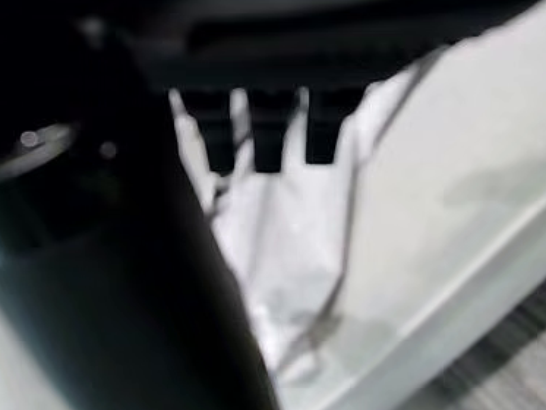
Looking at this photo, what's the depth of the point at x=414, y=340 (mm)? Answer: I'd say 408 mm.
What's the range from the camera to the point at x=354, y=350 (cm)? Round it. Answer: 39 cm, roughly.
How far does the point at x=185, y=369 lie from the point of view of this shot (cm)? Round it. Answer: Looks like 9 cm.
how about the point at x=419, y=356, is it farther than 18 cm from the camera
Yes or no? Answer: yes
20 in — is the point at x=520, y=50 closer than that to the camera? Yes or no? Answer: yes
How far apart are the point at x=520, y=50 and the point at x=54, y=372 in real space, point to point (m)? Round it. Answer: approx 0.36 m
